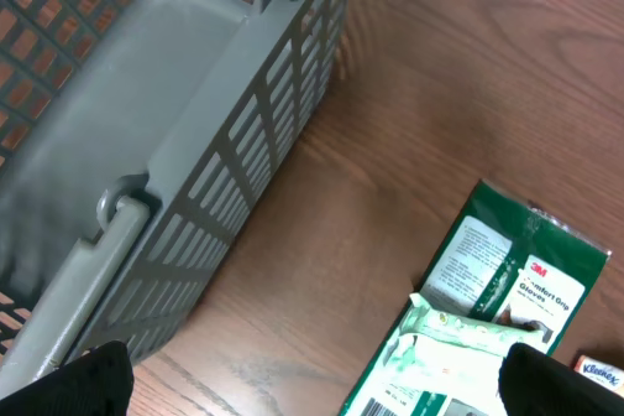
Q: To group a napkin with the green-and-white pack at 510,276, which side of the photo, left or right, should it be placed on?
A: Right.
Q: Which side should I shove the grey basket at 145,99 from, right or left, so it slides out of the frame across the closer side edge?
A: Right.
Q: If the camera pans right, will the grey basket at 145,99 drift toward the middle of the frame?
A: No.
